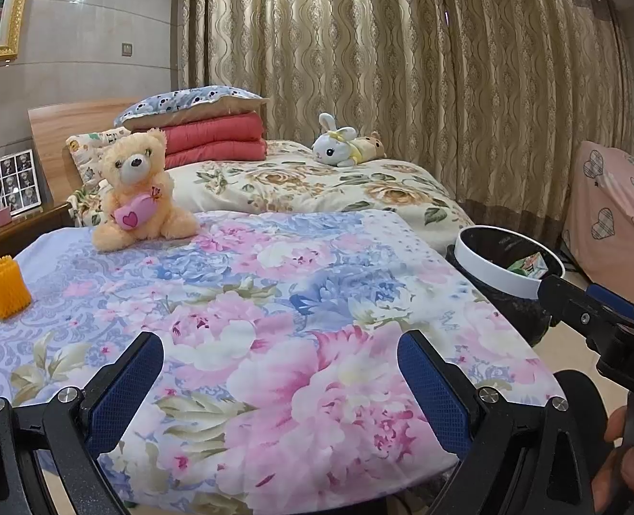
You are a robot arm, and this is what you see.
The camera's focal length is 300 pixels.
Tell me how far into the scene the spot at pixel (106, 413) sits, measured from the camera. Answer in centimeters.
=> 5.8 centimeters
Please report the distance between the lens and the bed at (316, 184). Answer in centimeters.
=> 80.8 centimeters
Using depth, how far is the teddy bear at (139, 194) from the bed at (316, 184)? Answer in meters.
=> 0.494 meters
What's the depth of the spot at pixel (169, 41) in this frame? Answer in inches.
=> 59.8 inches
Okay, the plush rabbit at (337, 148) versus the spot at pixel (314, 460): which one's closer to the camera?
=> The spot at pixel (314, 460)
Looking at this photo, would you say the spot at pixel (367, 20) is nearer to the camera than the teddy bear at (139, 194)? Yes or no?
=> No
